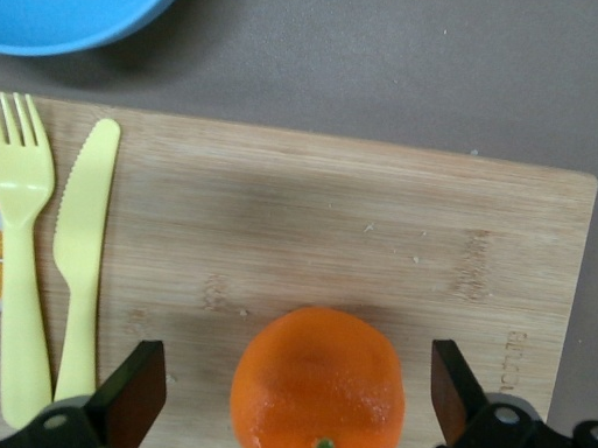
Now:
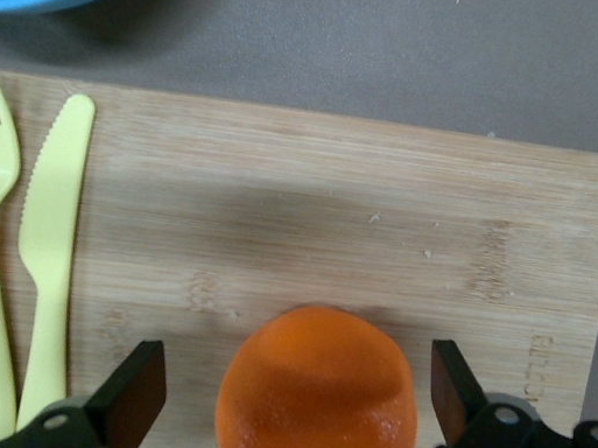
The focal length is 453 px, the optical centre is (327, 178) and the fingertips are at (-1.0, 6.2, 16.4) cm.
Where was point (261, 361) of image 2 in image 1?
[270, 354]
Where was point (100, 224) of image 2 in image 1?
[125, 233]
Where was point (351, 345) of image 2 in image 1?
[347, 340]
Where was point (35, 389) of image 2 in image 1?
[68, 378]
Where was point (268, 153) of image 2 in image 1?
[275, 170]
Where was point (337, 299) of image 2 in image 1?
[335, 299]
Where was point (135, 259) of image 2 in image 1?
[156, 264]
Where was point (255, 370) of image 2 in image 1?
[265, 362]
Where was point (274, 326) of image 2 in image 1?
[280, 323]
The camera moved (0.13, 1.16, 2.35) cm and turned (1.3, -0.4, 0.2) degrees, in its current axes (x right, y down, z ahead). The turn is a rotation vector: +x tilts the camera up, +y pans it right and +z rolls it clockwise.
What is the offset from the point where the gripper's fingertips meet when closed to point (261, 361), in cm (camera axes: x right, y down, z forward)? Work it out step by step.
Match in image 1: (270, 354)
Lens distortion: small
Without the rotation = (270, 354) rotated by (-1.3, 0.4, -0.2) degrees = (273, 366)
Parallax in x = 273 - 261 = 12 px
Pixels from centre = 273 - 327 = -54 px
Depth = (focal length * move right - pixels from centre * move ahead) / parallax = (453 * 0.13 - (-54) * 2.35) / 12 = (58.89 - (-126.9)) / 12 = 185.79 / 12 = 15.5 cm
Right of the camera = (x - centre x) * depth / focal length = (261 - 327) * 15.5 / 453 = -2.3 cm
Down from the camera = (y - centre y) * depth / focal length = (361 - 178) * 15.5 / 453 = 6.3 cm
From the fingertips = (right, down, depth) - fingertips = (-2.3, 6.3, 15.5) - (-1.0, 6.2, 16.4) = (-1.3, 0.1, -0.9) cm
Between the fingers? yes
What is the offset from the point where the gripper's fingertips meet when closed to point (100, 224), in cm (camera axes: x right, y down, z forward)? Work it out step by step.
Match in image 1: (125, 233)
Lens distortion: small
Without the rotation = (125, 233) rotated by (-1.3, 0.4, -0.2) degrees = (128, 244)
Parallax in x = 128 - 100 = 28 px
Pixels from centre = 128 - 327 = -199 px
Depth = (focal length * move right - pixels from centre * move ahead) / parallax = (453 * 0.13 - (-199) * 2.35) / 28 = (58.89 - (-467.65)) / 28 = 526.54 / 28 = 18.8 cm
Right of the camera = (x - centre x) * depth / focal length = (100 - 327) * 18.8 / 453 = -9.4 cm
Down from the camera = (y - centre y) * depth / focal length = (224 - 178) * 18.8 / 453 = 1.9 cm
From the fingertips = (right, down, depth) - fingertips = (-9.4, 1.9, 18.8) - (-1.0, 6.2, 16.4) = (-8.4, -4.3, 2.4) cm
Between the fingers? no
